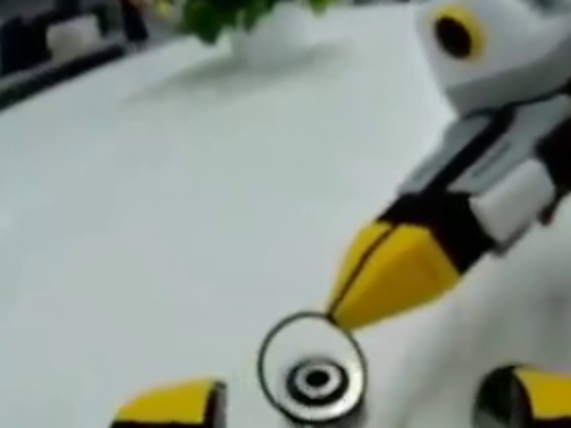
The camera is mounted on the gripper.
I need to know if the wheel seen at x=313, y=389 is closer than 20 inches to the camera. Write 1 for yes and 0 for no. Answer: 1
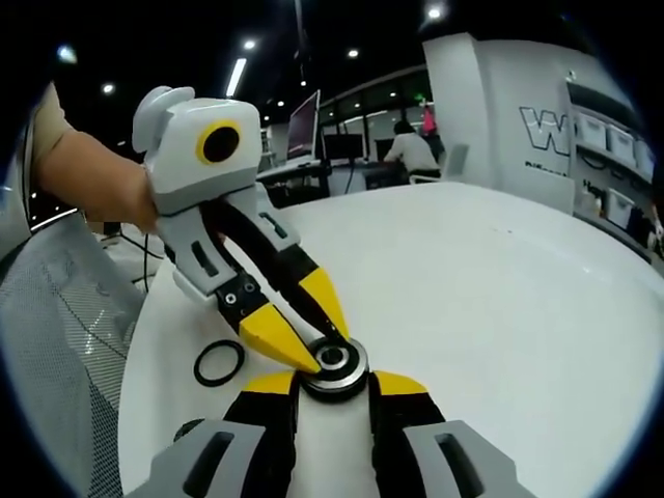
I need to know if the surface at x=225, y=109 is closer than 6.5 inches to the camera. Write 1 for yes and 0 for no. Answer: 1
